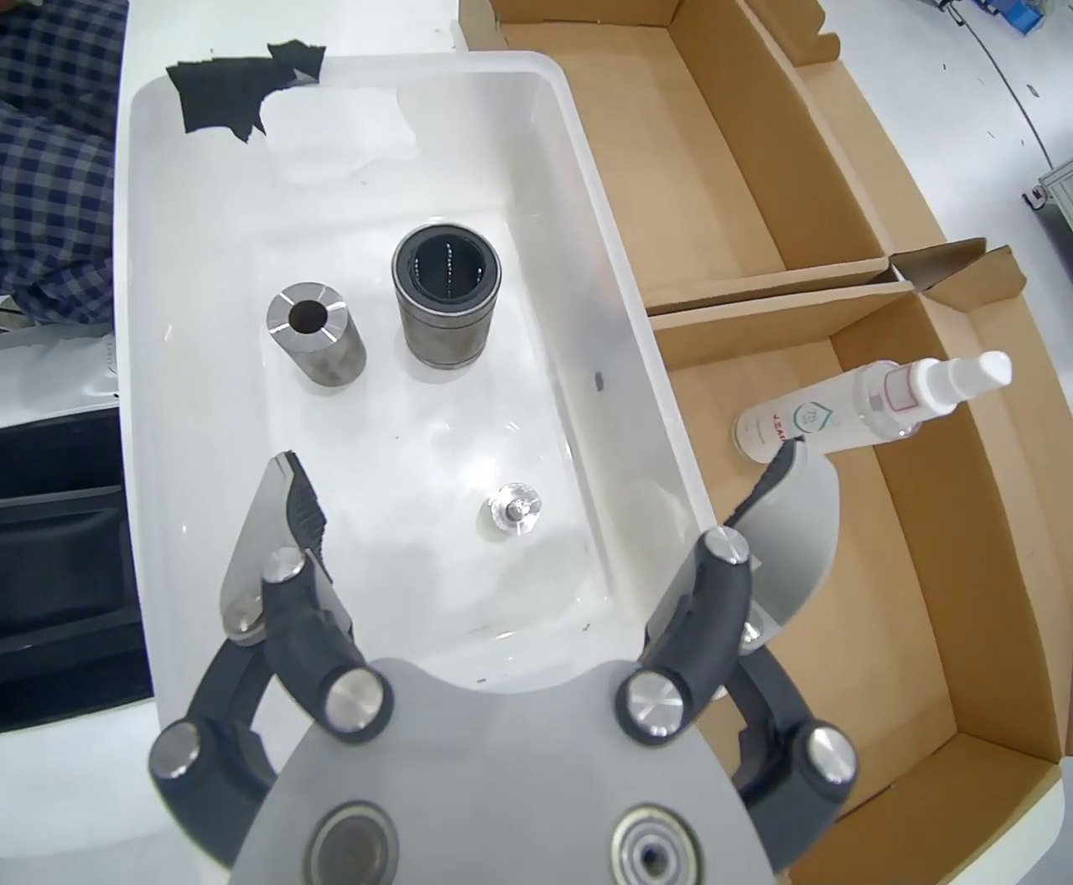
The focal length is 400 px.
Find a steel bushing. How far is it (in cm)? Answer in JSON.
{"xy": [315, 335], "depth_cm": 19.0}
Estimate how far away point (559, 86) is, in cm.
18.5
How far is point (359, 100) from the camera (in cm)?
17.1
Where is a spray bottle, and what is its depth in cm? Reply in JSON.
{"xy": [863, 401], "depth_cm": 17.8}
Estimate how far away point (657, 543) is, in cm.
18.7
